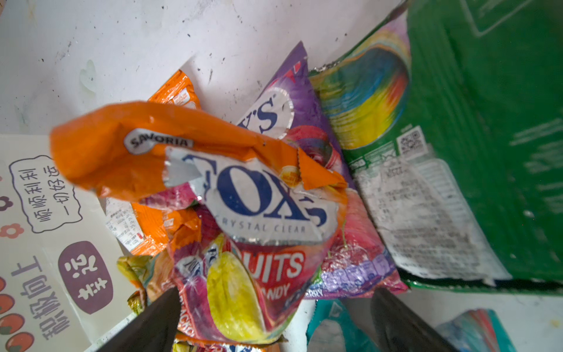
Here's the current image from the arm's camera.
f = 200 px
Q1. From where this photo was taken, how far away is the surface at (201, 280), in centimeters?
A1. about 11.4 cm

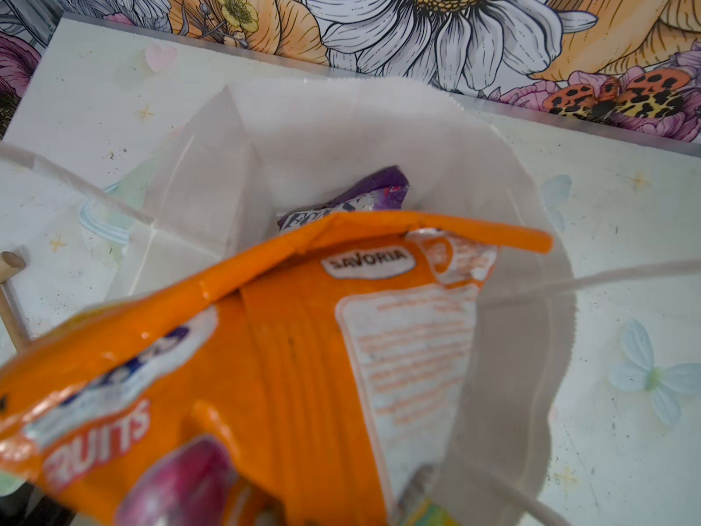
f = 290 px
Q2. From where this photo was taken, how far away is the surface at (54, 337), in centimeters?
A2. about 5.6 cm

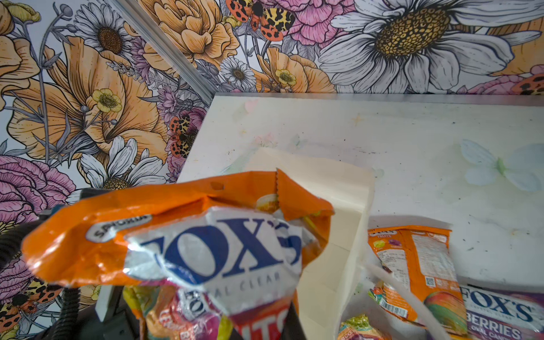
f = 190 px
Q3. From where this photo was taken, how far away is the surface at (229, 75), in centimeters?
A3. about 63.8 cm

